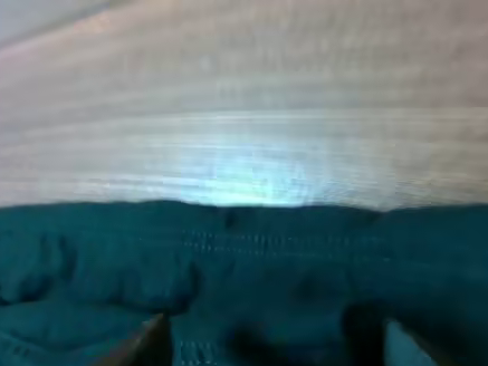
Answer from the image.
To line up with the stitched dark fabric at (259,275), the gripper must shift left.
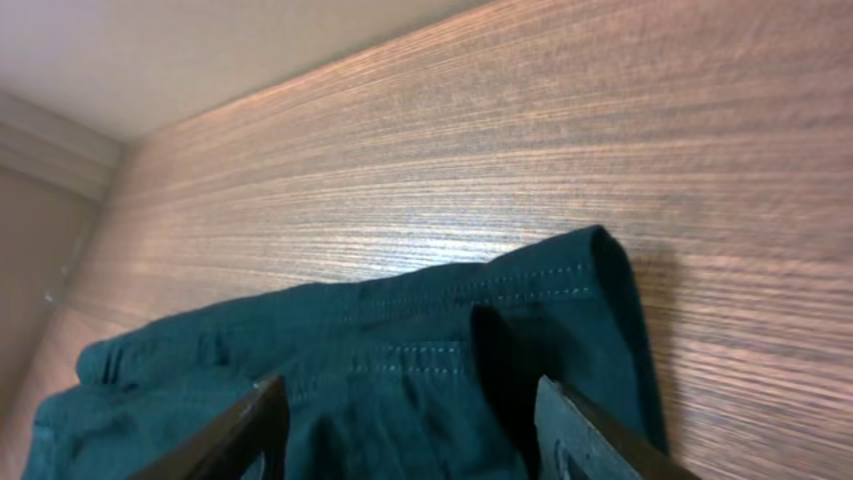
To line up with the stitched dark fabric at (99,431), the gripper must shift left.
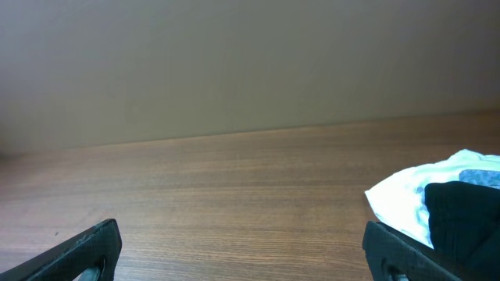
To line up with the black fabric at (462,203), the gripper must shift right.
